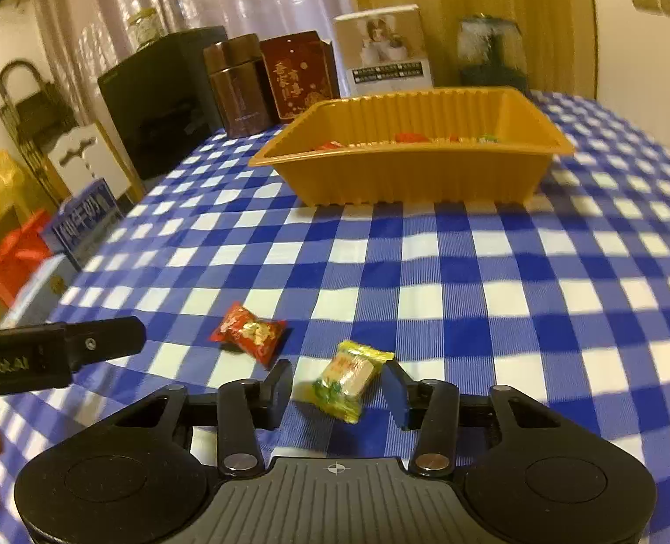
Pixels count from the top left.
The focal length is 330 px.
<question>depth of the spot at pixel x=393, y=266
Options: 23 cm | 13 cm</question>
<answer>23 cm</answer>
<question>How much distance lies between the spot at pixel x=404, y=451 and the spot at pixel x=170, y=247, point to point?
Options: 30 cm | 14 cm</question>
<answer>30 cm</answer>
<question>So how far away from us is the spot at pixel x=272, y=183 in this picture?
Options: 12 cm | 38 cm | 21 cm | 7 cm</question>
<answer>38 cm</answer>
<question>Measure how far the spot at pixel x=258, y=507 and the spot at pixel x=468, y=85 are from each other.
Options: 15 cm | 8 cm | 62 cm | 31 cm</question>
<answer>62 cm</answer>
<question>What's the depth to the spot at pixel x=404, y=451?
Options: 13 cm | 9 cm | 6 cm</question>
<answer>13 cm</answer>
<question>Quick one: depth of the spot at pixel x=170, y=247?
Options: 32 cm | 7 cm | 19 cm | 12 cm</question>
<answer>32 cm</answer>
<question>Could you estimate how far the spot at pixel x=258, y=507 is from the camera?
Options: 1 cm | 2 cm | 4 cm</question>
<answer>4 cm</answer>
